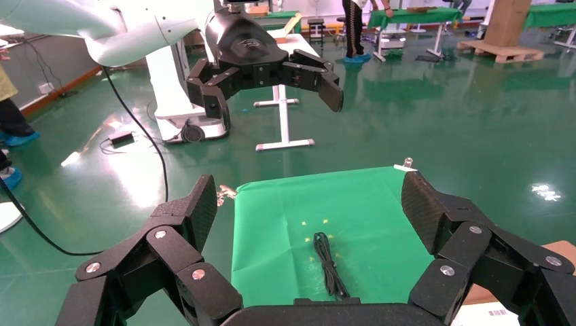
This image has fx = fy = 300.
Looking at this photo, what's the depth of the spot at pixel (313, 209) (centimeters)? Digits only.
85.0
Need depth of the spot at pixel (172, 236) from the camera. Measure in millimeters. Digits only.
100
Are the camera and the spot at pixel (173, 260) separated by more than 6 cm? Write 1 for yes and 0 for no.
1
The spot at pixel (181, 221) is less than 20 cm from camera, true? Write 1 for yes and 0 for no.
1
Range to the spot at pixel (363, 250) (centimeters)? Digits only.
71.4
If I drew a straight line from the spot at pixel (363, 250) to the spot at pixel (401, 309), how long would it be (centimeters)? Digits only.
68.5
